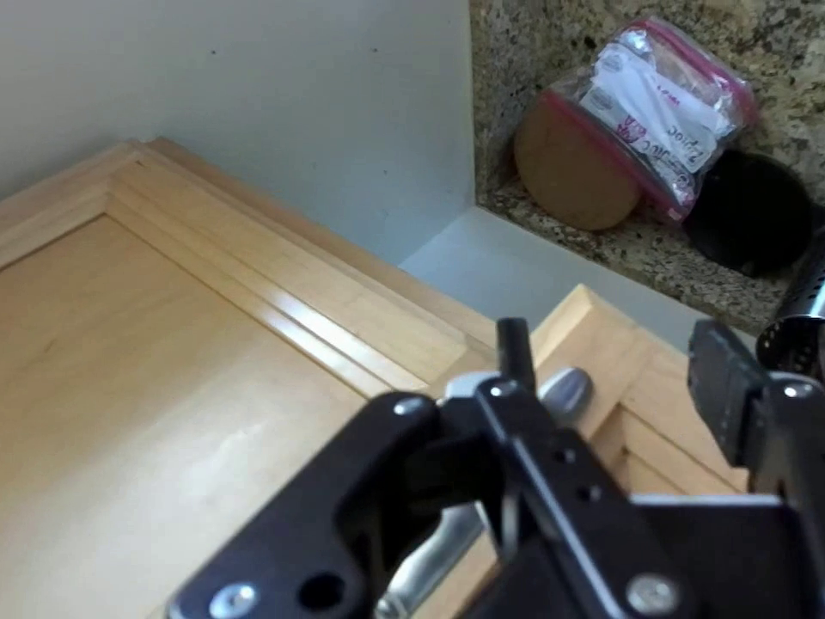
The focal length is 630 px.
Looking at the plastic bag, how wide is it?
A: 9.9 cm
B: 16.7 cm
B
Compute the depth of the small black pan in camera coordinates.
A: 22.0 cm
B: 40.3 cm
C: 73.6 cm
C
